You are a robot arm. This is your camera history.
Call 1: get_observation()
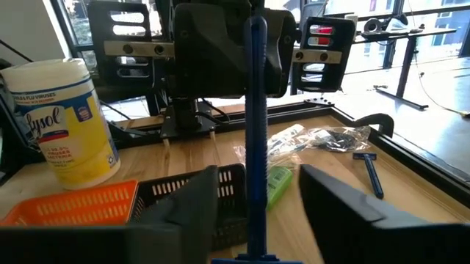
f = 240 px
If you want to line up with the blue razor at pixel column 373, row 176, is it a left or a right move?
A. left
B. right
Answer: B
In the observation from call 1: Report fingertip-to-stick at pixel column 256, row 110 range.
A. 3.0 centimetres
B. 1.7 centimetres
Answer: A
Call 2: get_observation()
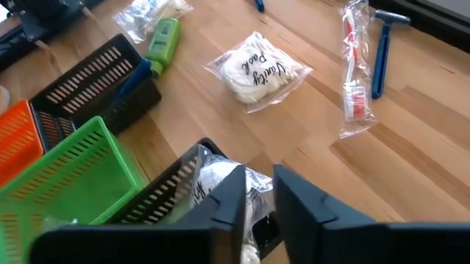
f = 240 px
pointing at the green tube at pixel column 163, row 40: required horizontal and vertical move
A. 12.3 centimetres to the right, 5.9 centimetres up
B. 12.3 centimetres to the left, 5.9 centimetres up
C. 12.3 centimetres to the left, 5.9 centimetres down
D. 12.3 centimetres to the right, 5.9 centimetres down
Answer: B
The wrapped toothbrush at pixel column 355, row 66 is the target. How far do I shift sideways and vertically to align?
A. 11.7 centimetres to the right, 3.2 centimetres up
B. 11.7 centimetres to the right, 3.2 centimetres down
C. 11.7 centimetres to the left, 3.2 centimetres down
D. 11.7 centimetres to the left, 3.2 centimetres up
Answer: A
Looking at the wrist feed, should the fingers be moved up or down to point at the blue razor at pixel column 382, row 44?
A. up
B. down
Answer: A
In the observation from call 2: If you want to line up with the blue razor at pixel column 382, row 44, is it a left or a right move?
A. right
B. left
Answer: A
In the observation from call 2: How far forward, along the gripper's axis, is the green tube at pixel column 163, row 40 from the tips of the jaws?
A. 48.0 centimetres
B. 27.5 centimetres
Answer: B
